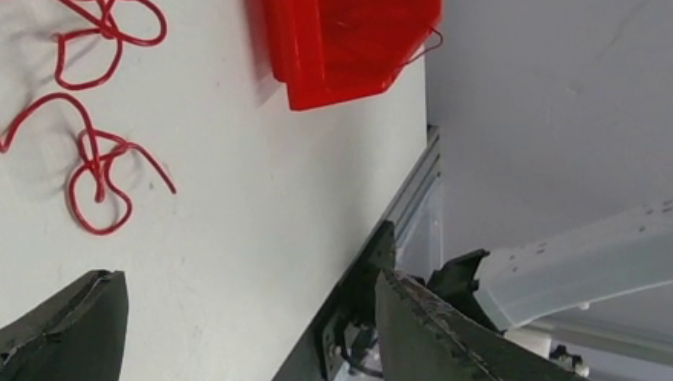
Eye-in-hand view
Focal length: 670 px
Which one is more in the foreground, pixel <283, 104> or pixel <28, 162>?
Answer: pixel <28, 162>
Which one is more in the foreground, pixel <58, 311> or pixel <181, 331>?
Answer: pixel <58, 311>
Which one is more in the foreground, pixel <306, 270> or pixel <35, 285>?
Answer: pixel <35, 285>
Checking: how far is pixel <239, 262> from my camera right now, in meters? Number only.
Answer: 0.467
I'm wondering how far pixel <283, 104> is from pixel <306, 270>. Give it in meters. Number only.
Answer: 0.155
